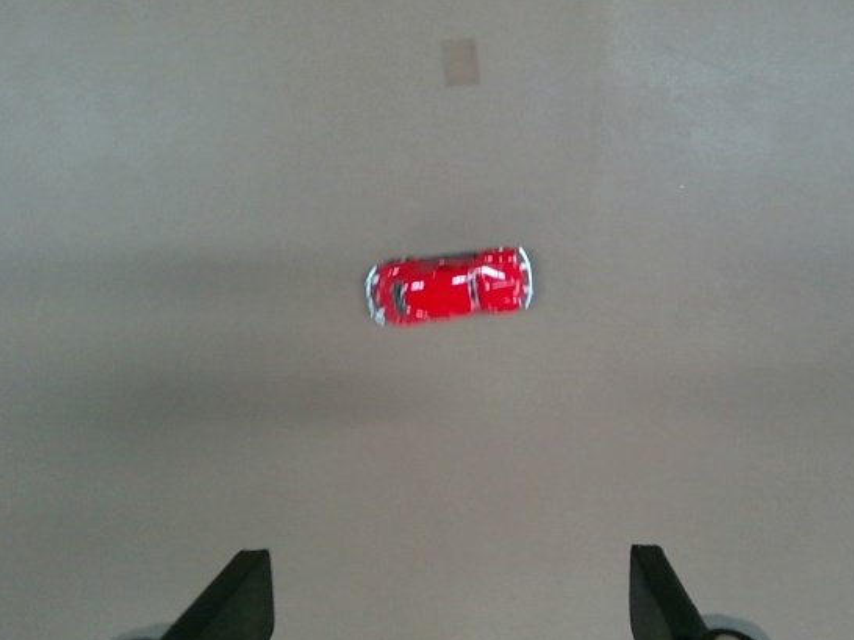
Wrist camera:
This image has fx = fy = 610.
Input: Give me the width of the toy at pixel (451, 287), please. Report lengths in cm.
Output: 4.4 cm
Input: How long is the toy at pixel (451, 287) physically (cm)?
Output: 12.0 cm
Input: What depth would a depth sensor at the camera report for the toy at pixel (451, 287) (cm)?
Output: 42.0 cm
